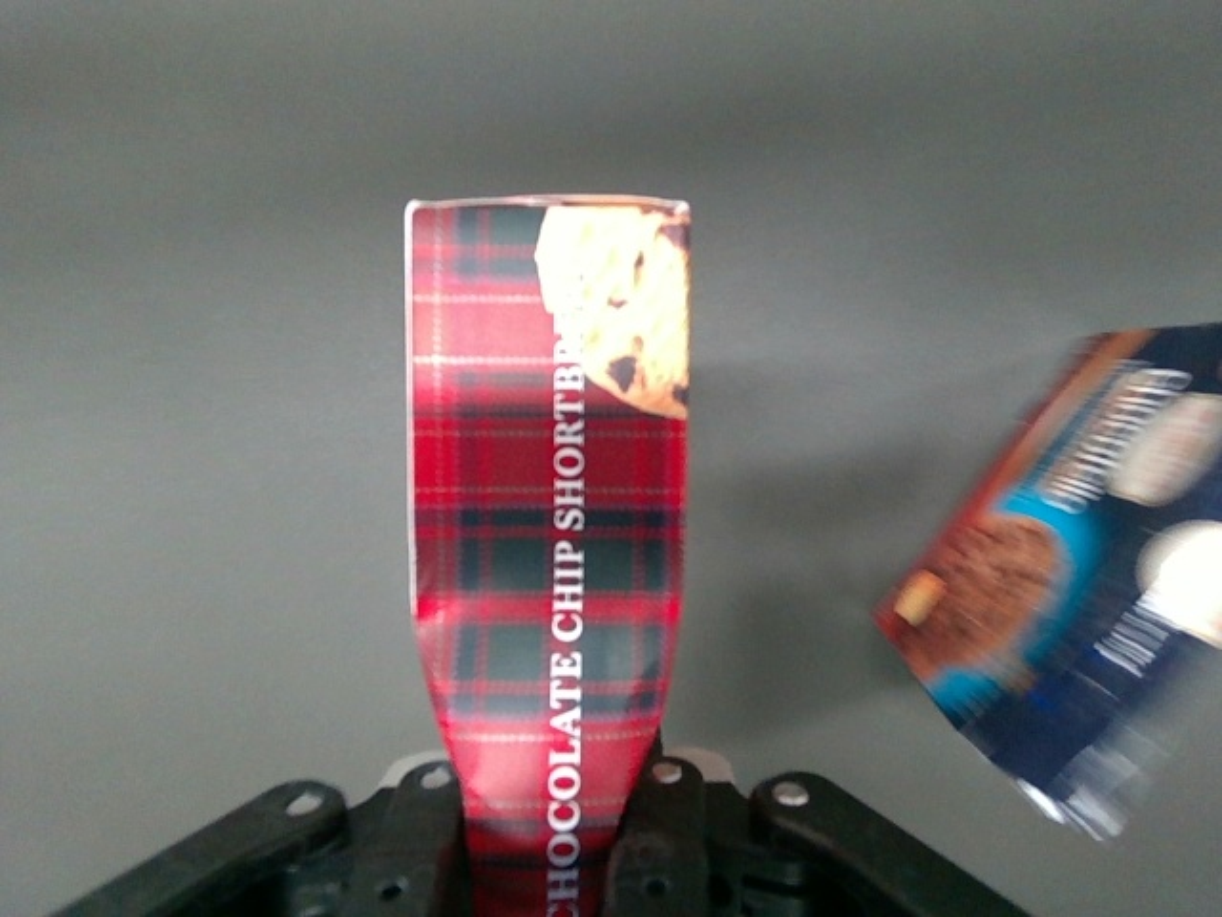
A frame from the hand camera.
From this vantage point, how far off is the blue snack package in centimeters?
23.4 centimetres

